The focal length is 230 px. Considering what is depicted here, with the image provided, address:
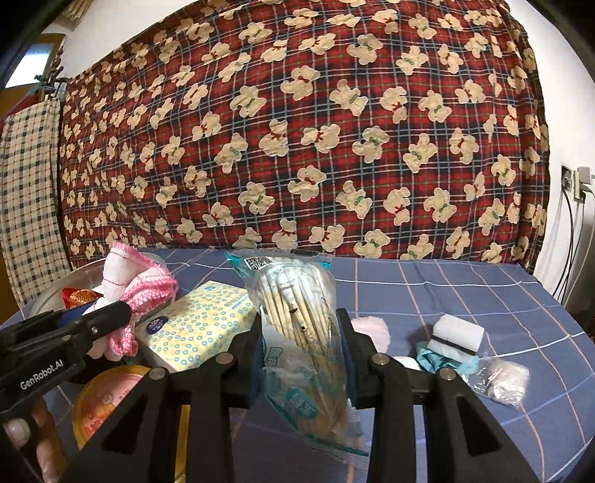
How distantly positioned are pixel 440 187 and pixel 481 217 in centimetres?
12.7

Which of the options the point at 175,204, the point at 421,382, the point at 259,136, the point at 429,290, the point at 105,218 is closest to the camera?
the point at 421,382

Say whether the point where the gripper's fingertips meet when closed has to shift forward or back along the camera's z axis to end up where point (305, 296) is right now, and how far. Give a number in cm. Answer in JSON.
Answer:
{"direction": "back", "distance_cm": 2.6}

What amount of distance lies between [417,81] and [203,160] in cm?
48.4

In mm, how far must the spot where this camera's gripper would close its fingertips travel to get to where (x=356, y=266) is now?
324

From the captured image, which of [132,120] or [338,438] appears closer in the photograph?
[338,438]

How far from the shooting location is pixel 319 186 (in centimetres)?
43.4

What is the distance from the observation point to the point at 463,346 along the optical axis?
0.161 meters

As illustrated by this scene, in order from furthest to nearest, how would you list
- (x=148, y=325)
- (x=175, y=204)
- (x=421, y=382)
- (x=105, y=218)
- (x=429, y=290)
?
(x=105, y=218)
(x=175, y=204)
(x=429, y=290)
(x=148, y=325)
(x=421, y=382)

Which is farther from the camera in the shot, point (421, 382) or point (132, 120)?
point (132, 120)

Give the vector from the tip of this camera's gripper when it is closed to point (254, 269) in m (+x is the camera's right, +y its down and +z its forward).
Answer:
(-0.024, -0.030, -0.016)

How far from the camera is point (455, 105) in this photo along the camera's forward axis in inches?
12.29

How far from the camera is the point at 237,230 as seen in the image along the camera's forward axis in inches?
19.68

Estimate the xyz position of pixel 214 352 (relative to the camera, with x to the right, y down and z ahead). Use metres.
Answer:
(-0.074, 0.083, 0.174)

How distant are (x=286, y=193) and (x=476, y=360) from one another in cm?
42.4

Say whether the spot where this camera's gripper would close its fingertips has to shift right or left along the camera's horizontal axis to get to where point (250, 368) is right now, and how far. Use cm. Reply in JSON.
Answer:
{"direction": "left", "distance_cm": 1.9}

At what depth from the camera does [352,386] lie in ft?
0.227

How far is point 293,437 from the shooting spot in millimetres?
135

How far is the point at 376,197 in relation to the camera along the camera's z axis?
0.431m

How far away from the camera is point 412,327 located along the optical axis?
0.254m

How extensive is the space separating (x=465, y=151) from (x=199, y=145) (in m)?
0.563

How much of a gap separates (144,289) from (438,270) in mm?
469

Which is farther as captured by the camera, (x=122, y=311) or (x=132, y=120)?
(x=132, y=120)

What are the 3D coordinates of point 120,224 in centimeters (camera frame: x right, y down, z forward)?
(-60.8, -10.7, 59.1)

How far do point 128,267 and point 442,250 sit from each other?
53.9 cm

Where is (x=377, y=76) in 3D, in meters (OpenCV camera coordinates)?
(0.151, -0.351, 0.325)

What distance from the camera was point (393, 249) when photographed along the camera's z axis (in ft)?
1.525
